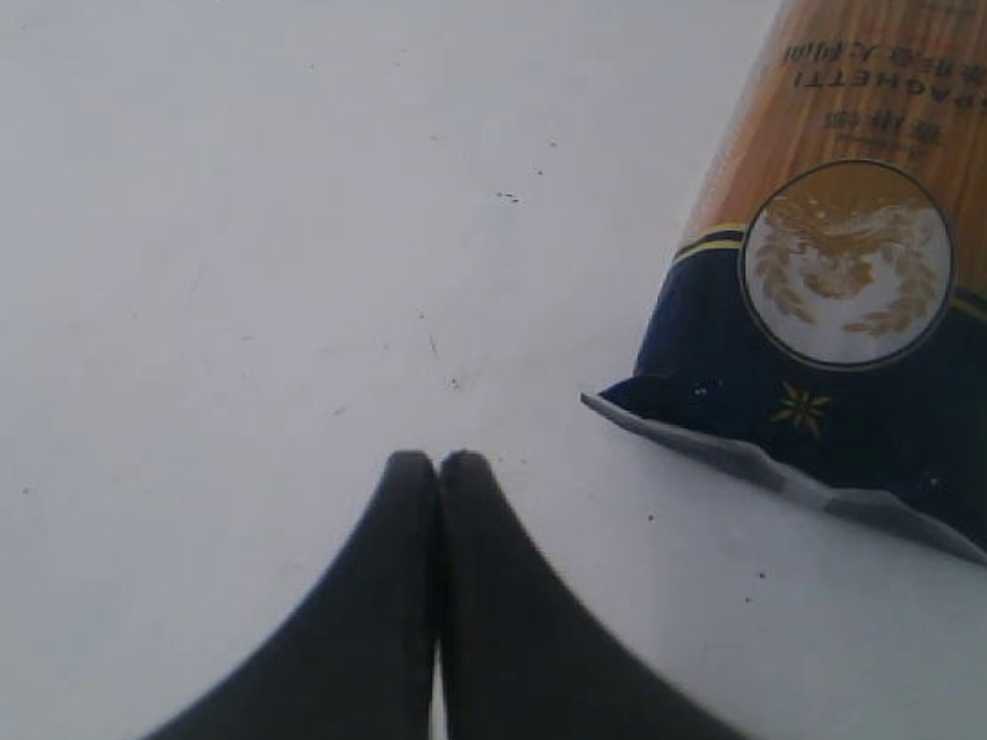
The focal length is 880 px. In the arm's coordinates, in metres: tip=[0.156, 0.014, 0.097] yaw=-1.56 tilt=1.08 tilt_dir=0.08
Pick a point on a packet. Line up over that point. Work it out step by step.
Packet: pixel (861, 233)
Where the gripper would land: (494, 738)
Offset right in the picture ≈ 0.109 m
Offset up in the picture ≈ 0.119 m
Picture right, in the arm's axes = (cos(yaw), sin(yaw)) = (cos(-1.56), sin(-1.56)) = (0.011, -1.000)
Picture up, in the arm's axes = (-sin(yaw), cos(yaw)) = (1.000, 0.011)
Move = offset right * picture right + offset up * picture up = 0.109 * (0.011, -1.000) + 0.119 * (1.000, 0.011) = (0.120, -0.108) m
New position = tip + move = (0.156, 0.014) + (0.120, -0.108) = (0.276, -0.094) m
Distance to move = sqrt(0.120^2 + (-0.108)^2) = 0.161 m
Lined up before moving (within 0.02 m)? 0.161 >= 0.02, so no
